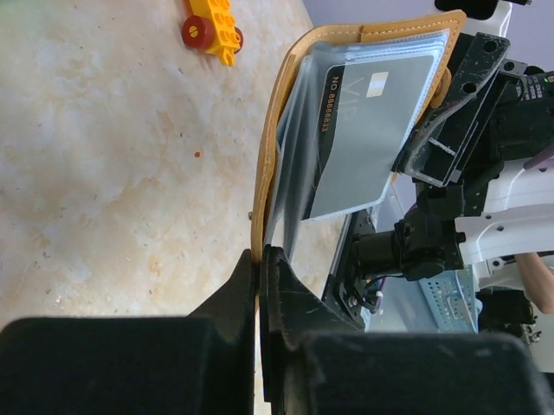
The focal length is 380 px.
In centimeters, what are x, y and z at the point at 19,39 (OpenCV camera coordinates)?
(-14.7, -9.6, 20.6)

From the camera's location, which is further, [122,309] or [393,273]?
[393,273]

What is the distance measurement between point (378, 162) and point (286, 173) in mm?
71

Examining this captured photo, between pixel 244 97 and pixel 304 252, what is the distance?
7.48 inches

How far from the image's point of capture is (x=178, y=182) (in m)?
0.292

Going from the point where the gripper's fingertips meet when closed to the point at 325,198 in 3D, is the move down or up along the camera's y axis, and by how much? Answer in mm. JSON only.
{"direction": "up", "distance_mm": 24}

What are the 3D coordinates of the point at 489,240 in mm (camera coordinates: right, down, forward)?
(248, 39, 443)

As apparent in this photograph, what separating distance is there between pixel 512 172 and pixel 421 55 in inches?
10.12

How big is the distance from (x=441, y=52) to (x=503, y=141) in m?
0.210

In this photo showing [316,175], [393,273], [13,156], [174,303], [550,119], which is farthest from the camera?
[393,273]

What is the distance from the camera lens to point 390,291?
2.250 feet

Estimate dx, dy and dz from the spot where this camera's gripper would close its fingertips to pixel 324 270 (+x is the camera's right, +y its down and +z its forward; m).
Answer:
(0.065, 0.061, 0.332)

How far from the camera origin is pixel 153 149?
0.277m

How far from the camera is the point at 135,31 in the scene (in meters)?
0.283

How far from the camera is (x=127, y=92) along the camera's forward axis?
26.6 cm

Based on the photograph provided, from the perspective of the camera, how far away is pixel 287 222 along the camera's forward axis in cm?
15.4

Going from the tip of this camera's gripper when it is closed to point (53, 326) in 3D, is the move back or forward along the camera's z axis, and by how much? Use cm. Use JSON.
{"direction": "back", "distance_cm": 11.6}

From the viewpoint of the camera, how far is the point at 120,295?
0.231 meters

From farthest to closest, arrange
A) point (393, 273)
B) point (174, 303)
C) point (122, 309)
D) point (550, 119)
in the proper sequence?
point (393, 273), point (550, 119), point (174, 303), point (122, 309)

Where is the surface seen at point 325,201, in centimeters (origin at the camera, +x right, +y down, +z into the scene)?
(2.4, -0.3, 18.5)

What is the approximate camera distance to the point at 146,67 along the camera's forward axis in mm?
286

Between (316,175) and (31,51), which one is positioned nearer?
(316,175)

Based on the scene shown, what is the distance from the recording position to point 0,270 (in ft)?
0.583

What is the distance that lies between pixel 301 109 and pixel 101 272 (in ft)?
0.537

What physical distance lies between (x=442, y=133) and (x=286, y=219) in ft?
0.510

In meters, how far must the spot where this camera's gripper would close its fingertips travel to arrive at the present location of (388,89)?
0.086

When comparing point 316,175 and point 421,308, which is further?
point 421,308
